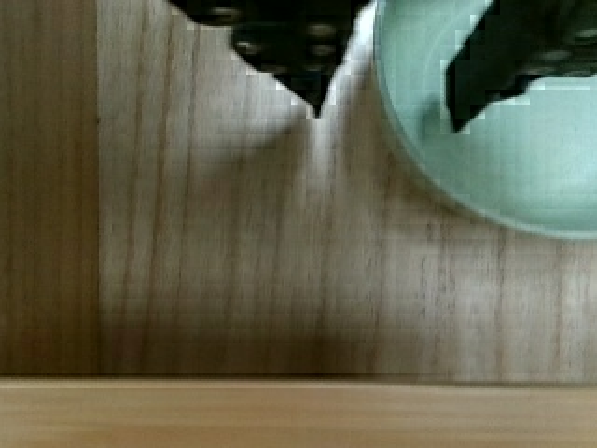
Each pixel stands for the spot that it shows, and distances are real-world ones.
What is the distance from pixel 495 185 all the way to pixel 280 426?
0.128m

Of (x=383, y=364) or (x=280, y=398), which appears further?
(x=383, y=364)

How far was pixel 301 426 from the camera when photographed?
0.388ft

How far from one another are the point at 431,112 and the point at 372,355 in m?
0.091

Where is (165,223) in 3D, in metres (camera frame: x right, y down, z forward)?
(-0.051, 0.000, 0.216)

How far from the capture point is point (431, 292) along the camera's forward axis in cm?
21.5

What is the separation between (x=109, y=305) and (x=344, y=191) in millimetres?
98

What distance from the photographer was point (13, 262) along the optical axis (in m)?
0.155

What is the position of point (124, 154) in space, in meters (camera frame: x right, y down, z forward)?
(-0.066, -0.027, 0.217)

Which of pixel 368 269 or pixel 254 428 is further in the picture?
pixel 368 269

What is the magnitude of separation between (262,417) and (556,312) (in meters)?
0.138

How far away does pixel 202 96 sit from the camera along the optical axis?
0.218 meters

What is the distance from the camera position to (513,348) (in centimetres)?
21.3

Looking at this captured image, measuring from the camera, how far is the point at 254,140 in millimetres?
217

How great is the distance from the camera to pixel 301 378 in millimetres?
215

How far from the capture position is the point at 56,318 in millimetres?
181

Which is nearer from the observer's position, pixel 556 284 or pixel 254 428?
pixel 254 428

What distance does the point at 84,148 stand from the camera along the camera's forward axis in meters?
0.205

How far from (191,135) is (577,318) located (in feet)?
0.514

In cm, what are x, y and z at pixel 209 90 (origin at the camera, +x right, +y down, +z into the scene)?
(-3.4, -5.1, 21.8)

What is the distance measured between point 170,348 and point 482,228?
124 mm
